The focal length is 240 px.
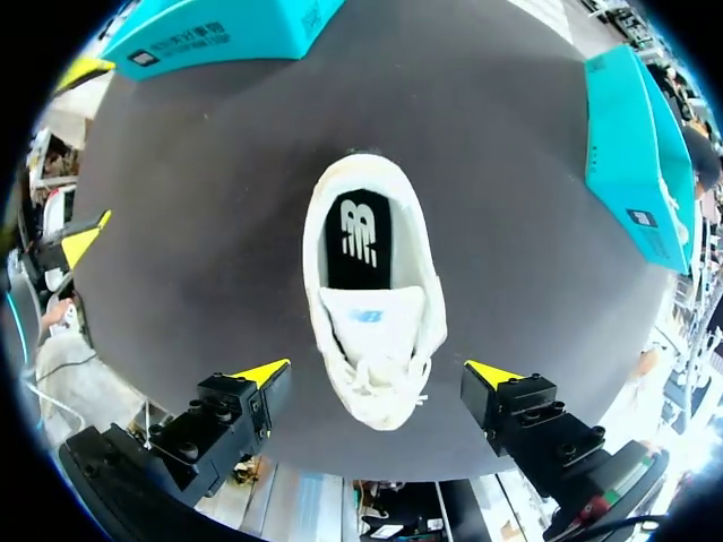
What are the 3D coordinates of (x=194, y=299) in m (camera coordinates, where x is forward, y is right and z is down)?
(0.259, -0.224, 0.035)

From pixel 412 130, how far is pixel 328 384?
0.32 metres

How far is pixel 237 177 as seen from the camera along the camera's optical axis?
0.22 metres

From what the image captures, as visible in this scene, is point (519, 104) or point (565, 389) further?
point (565, 389)

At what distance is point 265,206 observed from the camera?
9.17 inches

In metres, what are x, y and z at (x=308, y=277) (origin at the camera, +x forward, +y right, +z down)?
(0.159, -0.036, 0.004)

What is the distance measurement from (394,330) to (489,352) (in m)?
0.20

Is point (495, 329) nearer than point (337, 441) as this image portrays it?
Yes

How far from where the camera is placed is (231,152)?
8.54 inches

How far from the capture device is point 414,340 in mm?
159

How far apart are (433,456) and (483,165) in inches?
18.84

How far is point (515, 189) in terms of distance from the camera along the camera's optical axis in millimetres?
224

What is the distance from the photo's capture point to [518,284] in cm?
25.1

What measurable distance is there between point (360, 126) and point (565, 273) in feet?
1.08

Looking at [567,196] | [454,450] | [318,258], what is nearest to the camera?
[318,258]

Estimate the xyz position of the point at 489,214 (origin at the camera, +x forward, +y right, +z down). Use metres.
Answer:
(0.232, 0.141, -0.064)

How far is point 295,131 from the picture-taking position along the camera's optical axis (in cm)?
21.4

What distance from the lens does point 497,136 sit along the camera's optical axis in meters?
0.21

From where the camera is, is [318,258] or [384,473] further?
[384,473]

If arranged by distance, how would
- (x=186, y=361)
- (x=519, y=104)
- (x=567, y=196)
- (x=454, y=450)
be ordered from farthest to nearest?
1. (x=454, y=450)
2. (x=186, y=361)
3. (x=567, y=196)
4. (x=519, y=104)

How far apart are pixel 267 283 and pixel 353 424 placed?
0.24m

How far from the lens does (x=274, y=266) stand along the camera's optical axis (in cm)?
24.8

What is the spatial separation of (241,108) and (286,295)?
23.0 centimetres
